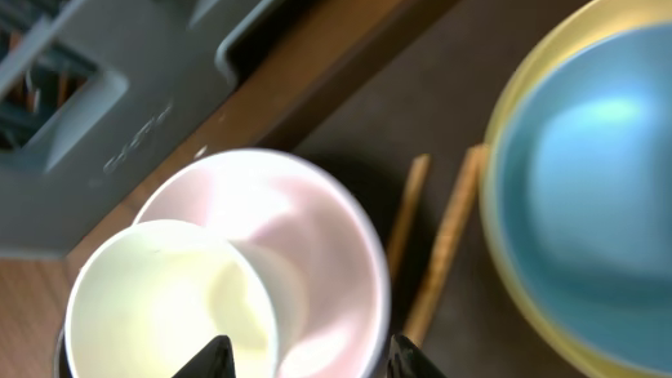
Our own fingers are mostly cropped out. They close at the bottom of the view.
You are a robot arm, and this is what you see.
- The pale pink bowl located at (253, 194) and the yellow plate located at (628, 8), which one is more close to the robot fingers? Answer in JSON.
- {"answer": "pale pink bowl"}
